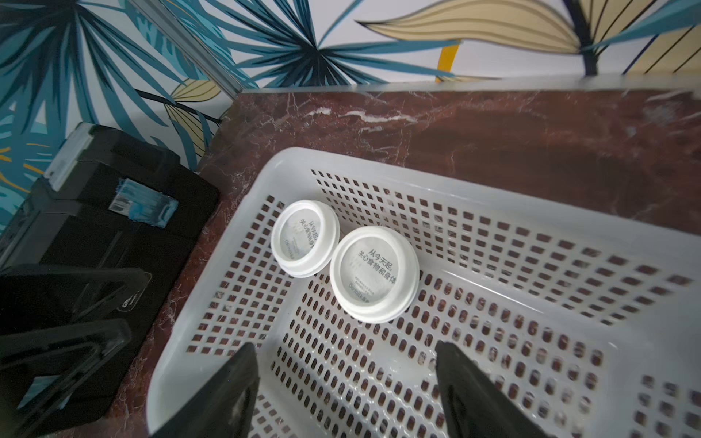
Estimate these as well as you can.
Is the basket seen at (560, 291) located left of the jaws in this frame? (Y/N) N
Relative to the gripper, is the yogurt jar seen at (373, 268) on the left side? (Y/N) N
